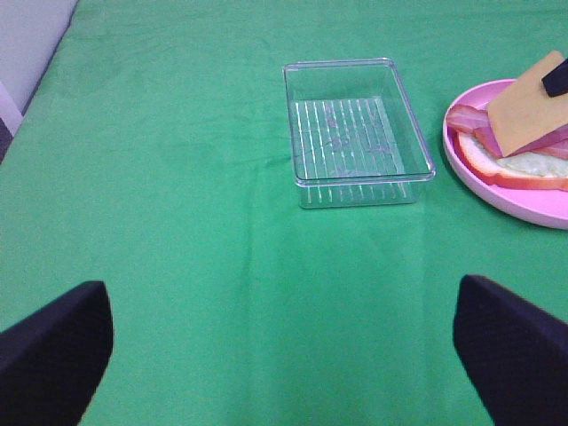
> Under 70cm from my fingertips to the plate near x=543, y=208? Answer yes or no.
Yes
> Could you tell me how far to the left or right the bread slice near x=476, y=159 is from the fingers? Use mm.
206mm to the right.
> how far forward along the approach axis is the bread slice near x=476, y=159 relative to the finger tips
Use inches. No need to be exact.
I'd say 13in.
